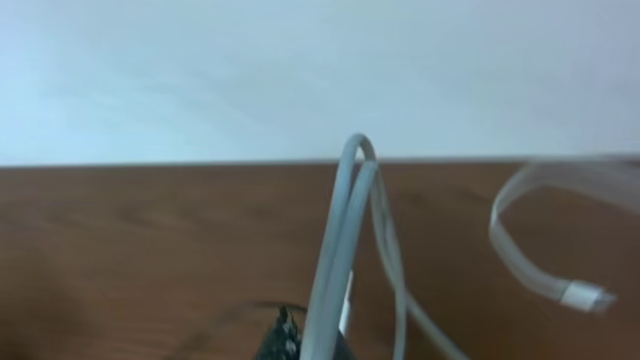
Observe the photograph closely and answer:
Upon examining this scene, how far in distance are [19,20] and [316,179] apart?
445 mm

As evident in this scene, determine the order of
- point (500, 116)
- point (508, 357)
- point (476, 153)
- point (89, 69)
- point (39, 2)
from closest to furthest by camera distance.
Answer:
point (508, 357), point (39, 2), point (89, 69), point (500, 116), point (476, 153)

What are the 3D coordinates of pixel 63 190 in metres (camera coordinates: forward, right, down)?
(0.671, -0.410, 0.016)

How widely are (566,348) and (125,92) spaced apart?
0.628 metres

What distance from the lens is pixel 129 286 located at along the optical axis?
0.541 meters

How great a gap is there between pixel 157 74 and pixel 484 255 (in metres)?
0.489

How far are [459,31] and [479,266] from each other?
0.292 m

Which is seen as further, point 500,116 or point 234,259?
point 500,116

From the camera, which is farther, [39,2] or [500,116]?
[500,116]

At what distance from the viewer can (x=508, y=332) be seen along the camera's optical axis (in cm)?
48.8

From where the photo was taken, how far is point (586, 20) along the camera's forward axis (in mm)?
544

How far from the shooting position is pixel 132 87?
595mm

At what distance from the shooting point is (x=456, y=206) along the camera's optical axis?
24.54 inches

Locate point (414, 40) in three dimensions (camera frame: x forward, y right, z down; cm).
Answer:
(55.9, 11.7, -17.3)

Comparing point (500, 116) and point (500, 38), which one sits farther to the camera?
point (500, 116)

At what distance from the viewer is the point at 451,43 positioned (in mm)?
564

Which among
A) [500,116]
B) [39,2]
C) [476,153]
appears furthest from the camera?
[476,153]

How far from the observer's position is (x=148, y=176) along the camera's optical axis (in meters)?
0.687

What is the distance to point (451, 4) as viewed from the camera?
1.741 feet

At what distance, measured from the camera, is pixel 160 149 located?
0.672 metres

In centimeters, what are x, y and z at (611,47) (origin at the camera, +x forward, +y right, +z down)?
(56.4, 35.9, -16.3)

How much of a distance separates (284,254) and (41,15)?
0.426m

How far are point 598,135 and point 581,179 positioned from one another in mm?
69
